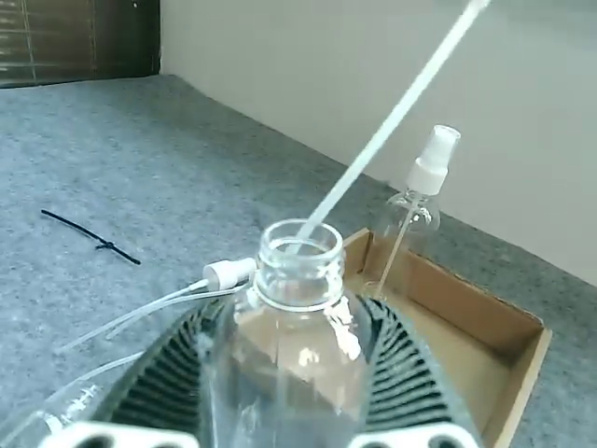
Q: Is the camera more than 13 centimetres away from the spray top fitted @ column 429, row 175?
A: yep
Q: The surface at column 448, row 122 is how far from the spray top fitted @ column 429, row 175 in cm? Reply in plain English.
A: I'd say 20.9 centimetres.
Q: How far away from the viewer does the box @ column 467, row 322 sit in cm? Reply in plain English.
A: That's 31.8 centimetres.
Q: What's the depth of the surface at column 448, row 122 in this frame in cm? Reply in plain English.
A: I'd estimate 44.8 centimetres.
